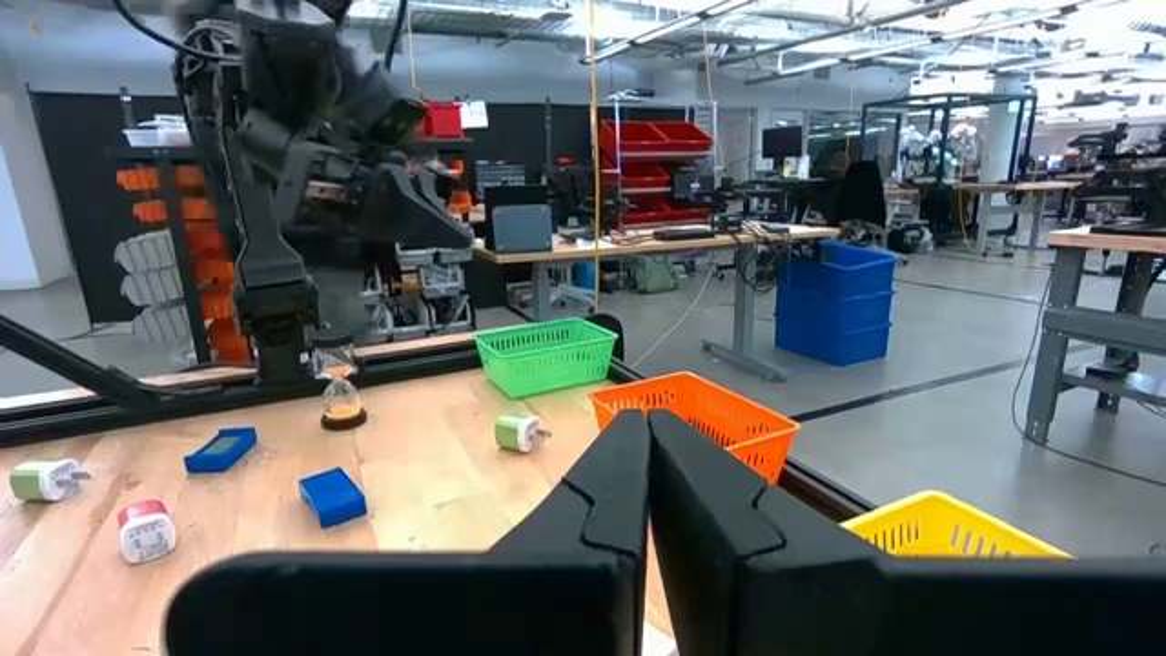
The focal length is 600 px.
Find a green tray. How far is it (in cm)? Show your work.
Pixel: (543, 356)
Edges: (483, 367), (613, 346)
Apparent size = √((613 − 483)² + (367 − 346)²) = 132 px
Physical size ≈ 15.4 cm
Depth = focal length × physical size / apparent size = 600 × 15.4 / 132 = 70.0 cm
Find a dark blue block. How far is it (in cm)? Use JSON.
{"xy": [334, 498], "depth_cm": 45.1}
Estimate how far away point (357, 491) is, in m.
0.458
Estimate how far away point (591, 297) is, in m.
3.667
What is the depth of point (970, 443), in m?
2.158
